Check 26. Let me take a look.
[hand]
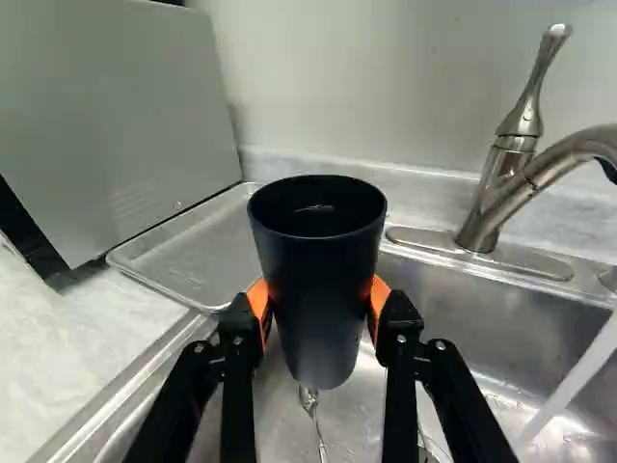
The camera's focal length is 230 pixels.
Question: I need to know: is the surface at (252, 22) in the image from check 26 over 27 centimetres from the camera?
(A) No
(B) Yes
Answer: B

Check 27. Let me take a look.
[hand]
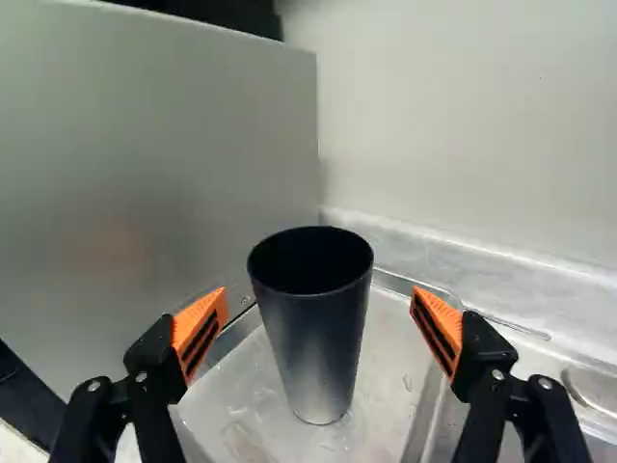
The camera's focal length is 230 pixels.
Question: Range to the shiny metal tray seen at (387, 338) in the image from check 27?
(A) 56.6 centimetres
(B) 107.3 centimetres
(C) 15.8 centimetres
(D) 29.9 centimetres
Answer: D

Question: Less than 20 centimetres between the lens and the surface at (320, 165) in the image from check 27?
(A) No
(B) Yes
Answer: A

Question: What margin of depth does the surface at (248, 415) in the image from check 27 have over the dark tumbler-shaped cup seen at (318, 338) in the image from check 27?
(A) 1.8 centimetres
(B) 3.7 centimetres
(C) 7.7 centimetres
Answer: C

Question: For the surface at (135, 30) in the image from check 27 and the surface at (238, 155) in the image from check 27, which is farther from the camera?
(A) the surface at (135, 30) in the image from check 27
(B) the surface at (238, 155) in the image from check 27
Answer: B

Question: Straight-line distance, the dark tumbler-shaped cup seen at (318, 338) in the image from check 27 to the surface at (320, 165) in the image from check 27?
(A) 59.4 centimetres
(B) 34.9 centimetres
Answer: B

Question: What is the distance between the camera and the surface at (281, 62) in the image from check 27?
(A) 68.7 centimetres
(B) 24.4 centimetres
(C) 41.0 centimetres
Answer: B

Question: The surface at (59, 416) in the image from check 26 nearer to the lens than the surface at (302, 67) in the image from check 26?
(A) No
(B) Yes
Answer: B

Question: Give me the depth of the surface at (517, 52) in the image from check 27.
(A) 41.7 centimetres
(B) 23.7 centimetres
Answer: B

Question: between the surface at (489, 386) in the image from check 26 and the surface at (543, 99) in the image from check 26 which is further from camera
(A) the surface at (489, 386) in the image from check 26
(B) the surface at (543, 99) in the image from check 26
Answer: A

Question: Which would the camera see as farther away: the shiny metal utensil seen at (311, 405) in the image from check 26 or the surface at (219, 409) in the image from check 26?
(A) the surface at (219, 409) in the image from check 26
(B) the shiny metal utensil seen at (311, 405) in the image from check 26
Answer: B

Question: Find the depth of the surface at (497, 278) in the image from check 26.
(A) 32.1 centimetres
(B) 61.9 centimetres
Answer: A

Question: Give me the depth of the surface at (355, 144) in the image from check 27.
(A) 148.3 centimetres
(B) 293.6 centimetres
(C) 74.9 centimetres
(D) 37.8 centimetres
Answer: D

